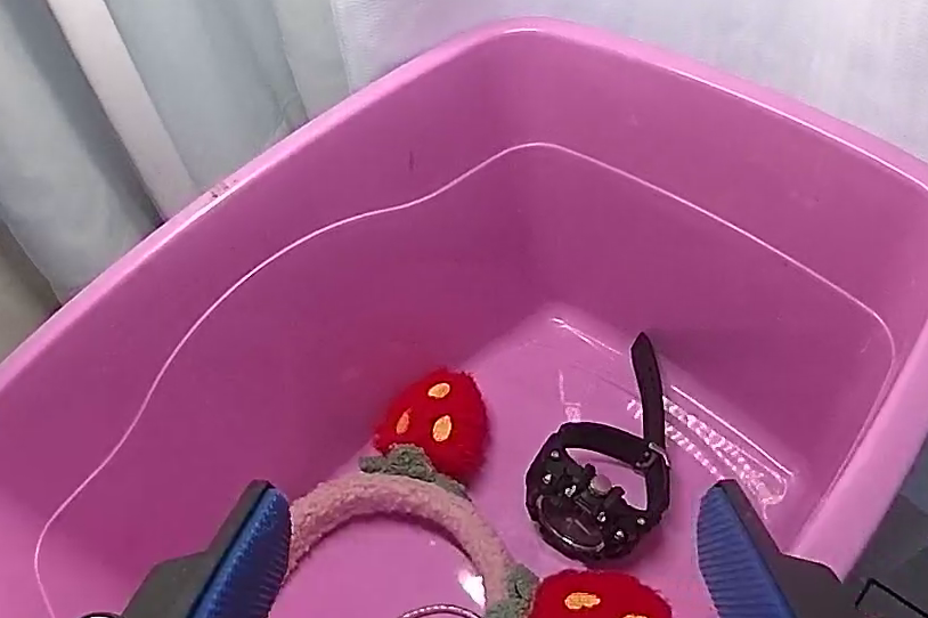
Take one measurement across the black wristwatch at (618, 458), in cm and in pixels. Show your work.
Actual span ≈ 6.0 cm
Opposite edges: (577, 422), (670, 504)
Apparent span = sqrt((670 - 577)^2 + (504 - 422)^2) = 124 px
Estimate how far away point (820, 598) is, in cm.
8.0
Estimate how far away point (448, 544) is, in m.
0.347
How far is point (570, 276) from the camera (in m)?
0.399
